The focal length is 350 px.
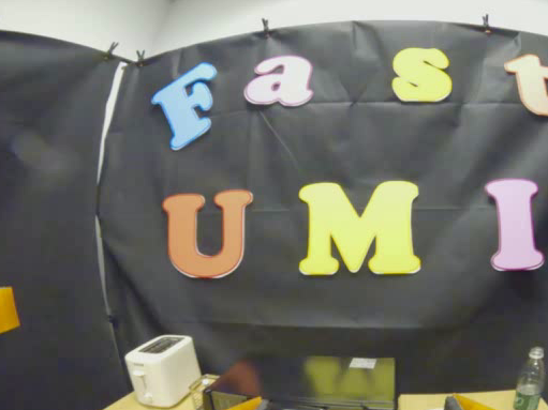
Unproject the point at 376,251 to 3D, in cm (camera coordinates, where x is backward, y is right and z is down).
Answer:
(-94.5, 29.5, 14.8)

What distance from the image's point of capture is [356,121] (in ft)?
3.378

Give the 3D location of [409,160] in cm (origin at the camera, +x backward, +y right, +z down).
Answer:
(-96.3, 39.2, -16.5)

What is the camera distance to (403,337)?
85.6 cm

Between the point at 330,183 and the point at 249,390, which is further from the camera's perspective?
the point at 330,183

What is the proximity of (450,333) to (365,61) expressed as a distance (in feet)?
3.375

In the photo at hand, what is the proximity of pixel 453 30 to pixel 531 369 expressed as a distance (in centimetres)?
124.2

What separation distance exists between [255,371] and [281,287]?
0.418 metres

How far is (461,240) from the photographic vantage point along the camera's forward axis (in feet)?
2.806

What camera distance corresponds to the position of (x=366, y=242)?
95.5cm

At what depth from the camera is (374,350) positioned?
876 mm

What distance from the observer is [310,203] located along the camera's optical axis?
102.3cm

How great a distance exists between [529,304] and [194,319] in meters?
1.040

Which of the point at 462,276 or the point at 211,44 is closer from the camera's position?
the point at 462,276

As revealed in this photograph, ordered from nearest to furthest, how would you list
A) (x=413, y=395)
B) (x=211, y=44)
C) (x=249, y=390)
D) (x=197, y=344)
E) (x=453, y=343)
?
(x=249, y=390), (x=413, y=395), (x=453, y=343), (x=197, y=344), (x=211, y=44)

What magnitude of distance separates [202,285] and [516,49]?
1448mm

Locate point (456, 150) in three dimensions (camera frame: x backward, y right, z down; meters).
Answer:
(-0.919, 0.530, -0.210)

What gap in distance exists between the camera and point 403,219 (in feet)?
3.067

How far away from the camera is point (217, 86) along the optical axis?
114.0 cm

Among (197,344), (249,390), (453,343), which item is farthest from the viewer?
(197,344)

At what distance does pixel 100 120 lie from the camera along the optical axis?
1.078 metres

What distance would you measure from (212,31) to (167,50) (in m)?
0.185

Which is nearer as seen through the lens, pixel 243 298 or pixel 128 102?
pixel 243 298
